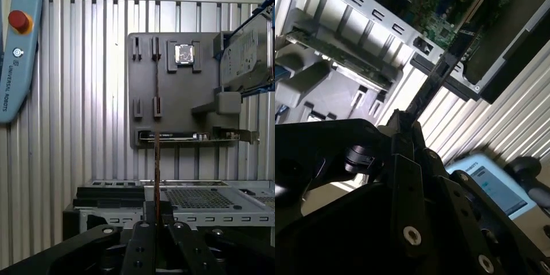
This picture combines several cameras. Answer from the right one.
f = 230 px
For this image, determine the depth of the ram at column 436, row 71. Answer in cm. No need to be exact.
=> Approx. 15 cm.
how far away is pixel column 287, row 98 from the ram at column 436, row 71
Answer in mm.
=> Approx. 211 mm.
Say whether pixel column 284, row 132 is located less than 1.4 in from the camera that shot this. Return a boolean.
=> False
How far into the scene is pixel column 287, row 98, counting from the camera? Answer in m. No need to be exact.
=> Approx. 0.27 m.
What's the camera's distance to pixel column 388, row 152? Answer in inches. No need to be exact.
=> Approx. 4 in.
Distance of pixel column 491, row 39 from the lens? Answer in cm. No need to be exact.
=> Approx. 34 cm.
